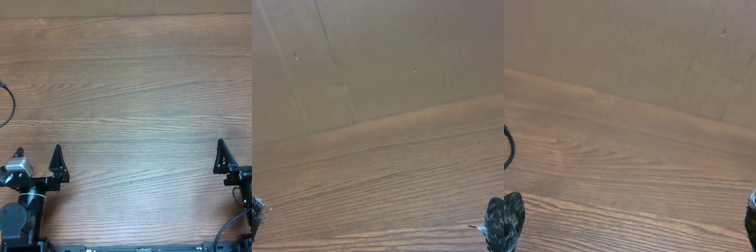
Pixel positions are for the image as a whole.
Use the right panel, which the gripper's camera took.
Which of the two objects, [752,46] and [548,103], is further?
[752,46]

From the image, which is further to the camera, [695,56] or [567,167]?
[695,56]

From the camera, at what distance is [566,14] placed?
0.527 meters

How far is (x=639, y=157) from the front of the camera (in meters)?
0.407

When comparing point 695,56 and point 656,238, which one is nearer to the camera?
point 656,238

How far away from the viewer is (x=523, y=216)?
3.86 inches

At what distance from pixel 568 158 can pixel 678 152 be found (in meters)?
0.216

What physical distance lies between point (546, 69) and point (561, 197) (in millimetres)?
401

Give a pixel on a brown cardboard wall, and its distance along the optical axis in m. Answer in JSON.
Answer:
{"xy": [645, 48], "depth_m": 0.561}

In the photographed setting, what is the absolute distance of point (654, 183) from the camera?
0.360m

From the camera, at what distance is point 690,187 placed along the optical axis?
0.373 m

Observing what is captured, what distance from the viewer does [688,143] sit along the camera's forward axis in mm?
495

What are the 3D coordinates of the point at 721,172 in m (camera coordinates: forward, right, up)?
(0.432, 0.177, -0.090)

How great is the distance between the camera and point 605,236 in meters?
0.264

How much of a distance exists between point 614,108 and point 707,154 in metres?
0.236

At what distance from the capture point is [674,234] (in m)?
0.289

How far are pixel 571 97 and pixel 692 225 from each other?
378 mm

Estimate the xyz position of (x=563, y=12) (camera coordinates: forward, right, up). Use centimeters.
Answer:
(52.4, -15.2, 26.0)
